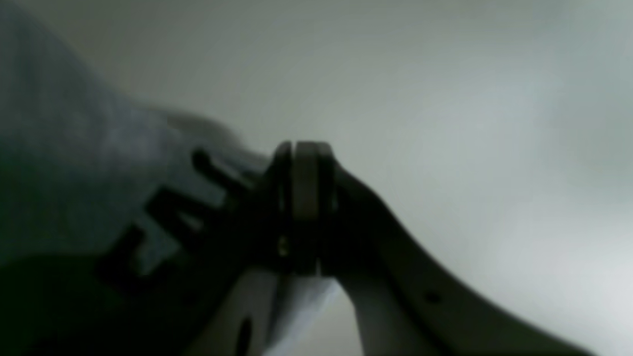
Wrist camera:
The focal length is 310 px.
From where the camera is, is the spot at (302,218) the more distant one compared to the spot at (538,114)? Return a boolean. -> False
Say whether the spot at (140,51) is located less than 0.29 m from the camera that shot this. Return a boolean. -> True
What is the true 3D distance from the spot at (595,266) to the spot at (538,114)? A rough figure will do. -> The distance is about 0.07 m.
If I'm looking through this camera, how far away is the spot at (595,266)? A rough figure will do. -> It's 0.13 m away.
Kindly provide the distance between the spot at (302,218) and the spot at (321,61). A rough figure will do. -> Approximately 0.07 m.
The spot at (607,246) is how far from the camera? A rough figure will do. -> Roughly 0.13 m from the viewpoint.
What depth does the camera see the spot at (321,61) at? A rough figure will do. -> It's about 0.13 m away.
Tell me the distance between the camera and the spot at (355,139). A rough figure will do. -> 0.13 m or so.
